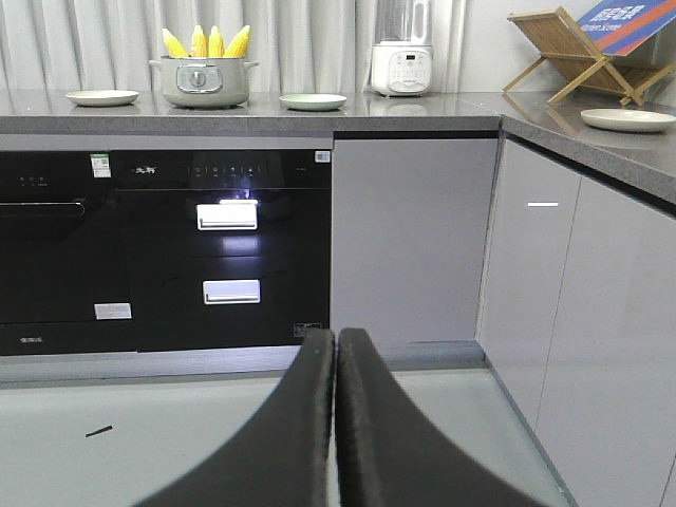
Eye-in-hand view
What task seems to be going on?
No clear task is under way; the gripper is just facing a kitchen counter and cabinets.
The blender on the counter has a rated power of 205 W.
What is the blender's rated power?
205 W
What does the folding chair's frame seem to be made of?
Light-coloured wood
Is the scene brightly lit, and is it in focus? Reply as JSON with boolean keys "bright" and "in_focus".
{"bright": true, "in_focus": true}
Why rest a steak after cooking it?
Resting lets the juices settle so that less is lost when it is cut.
